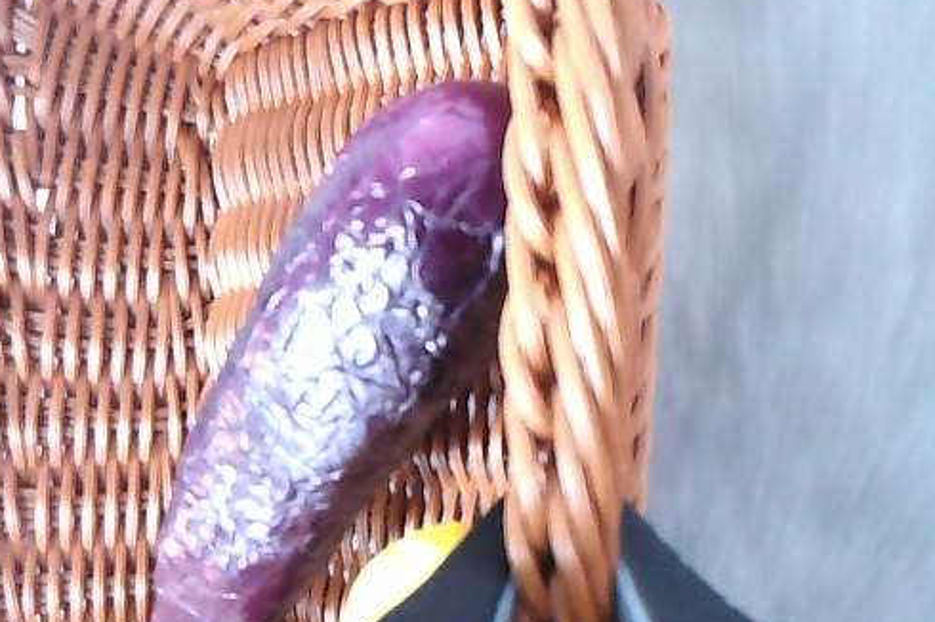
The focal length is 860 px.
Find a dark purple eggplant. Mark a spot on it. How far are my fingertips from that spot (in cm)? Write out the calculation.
Where the fingertips would meet: pixel (571, 504), depth ≈ 13.4 cm
Dark purple eggplant: pixel (331, 401), depth ≈ 16.2 cm
Ahead = object depth - fingertip depth = 16.2 - 13.4 = 2.8 cm
Right of the fingertips ≈ -4.5 cm
Down from the fingertips ≈ -1.4 cm
Distance = √(ahead² + right² + down²) = √(2.8² + (-4.5)² + (-1.4)²) = 5.5 cm
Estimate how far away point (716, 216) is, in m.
0.227
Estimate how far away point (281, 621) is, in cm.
20.0
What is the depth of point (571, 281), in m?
0.100
